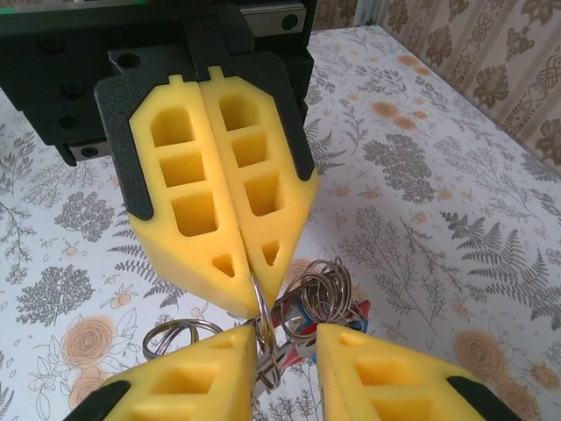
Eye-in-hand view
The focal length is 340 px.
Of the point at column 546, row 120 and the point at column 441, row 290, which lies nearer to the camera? the point at column 441, row 290
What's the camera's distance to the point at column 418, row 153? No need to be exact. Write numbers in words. nineteen inches
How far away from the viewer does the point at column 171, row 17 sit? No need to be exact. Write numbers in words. four inches
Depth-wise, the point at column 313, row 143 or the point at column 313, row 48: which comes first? the point at column 313, row 143
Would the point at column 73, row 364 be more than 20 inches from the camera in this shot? no
